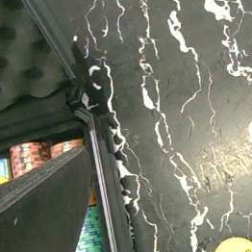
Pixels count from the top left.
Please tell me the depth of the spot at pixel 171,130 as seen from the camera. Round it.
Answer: Around 45 cm.
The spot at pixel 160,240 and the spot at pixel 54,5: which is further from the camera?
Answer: the spot at pixel 54,5
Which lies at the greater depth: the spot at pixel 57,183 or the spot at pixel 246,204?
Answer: That's the spot at pixel 246,204.
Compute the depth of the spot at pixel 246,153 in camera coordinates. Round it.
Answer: Maybe 42 cm.
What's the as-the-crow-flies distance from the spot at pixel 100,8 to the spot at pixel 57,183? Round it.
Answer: Best guess: 42 cm.
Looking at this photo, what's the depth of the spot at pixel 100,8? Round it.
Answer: Approximately 51 cm.
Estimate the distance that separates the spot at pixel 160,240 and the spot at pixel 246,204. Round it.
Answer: Best guess: 10 cm.
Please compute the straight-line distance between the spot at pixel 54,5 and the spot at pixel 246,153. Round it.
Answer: 30 cm
